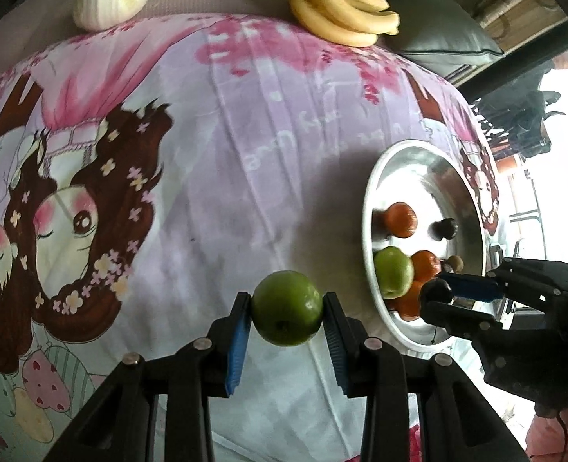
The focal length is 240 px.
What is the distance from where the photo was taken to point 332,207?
226mm

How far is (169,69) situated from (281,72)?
0.127 metres

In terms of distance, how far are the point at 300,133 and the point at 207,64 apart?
0.434ft

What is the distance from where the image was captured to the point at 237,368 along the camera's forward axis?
7.8cm

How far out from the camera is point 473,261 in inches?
10.03

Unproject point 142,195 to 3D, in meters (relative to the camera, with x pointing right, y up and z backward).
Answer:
(-0.119, 0.031, -0.176)

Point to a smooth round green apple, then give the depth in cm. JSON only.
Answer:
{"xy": [286, 307], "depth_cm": 10.3}

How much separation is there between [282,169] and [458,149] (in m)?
0.356

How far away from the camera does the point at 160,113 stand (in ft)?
0.621

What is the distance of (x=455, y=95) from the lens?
367 millimetres

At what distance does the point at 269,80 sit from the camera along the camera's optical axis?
22.9 centimetres

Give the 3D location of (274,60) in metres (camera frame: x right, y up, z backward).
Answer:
(-0.012, 0.204, -0.236)

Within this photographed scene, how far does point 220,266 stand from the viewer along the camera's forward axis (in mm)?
187

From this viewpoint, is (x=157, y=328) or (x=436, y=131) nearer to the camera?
(x=157, y=328)

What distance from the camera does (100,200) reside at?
0.534 feet

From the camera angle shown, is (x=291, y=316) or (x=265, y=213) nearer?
(x=291, y=316)

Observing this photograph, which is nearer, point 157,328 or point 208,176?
point 157,328

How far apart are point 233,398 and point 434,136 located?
438 millimetres
